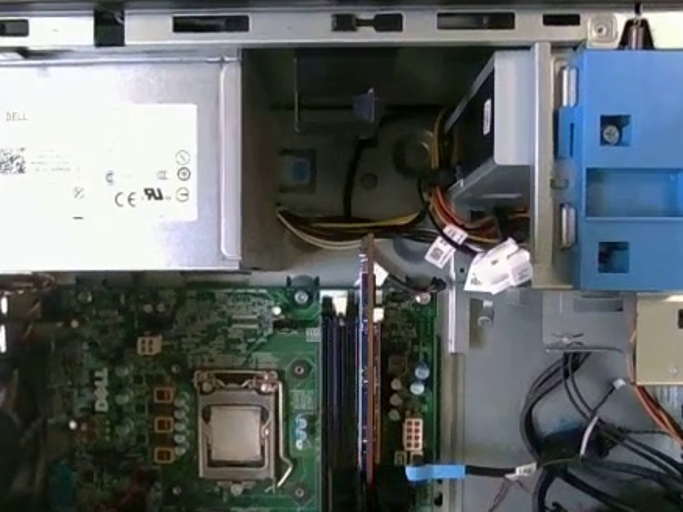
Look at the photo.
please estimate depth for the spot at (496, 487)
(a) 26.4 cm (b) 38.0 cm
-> (b) 38.0 cm
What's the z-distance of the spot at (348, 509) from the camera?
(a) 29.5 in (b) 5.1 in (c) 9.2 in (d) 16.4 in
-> (b) 5.1 in
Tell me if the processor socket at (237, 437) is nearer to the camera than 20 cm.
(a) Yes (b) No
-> (b) No
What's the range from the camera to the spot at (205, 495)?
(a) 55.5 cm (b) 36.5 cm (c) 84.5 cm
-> (b) 36.5 cm
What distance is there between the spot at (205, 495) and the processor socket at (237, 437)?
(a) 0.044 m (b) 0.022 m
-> (a) 0.044 m
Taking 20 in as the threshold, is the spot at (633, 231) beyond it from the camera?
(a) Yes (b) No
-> (b) No
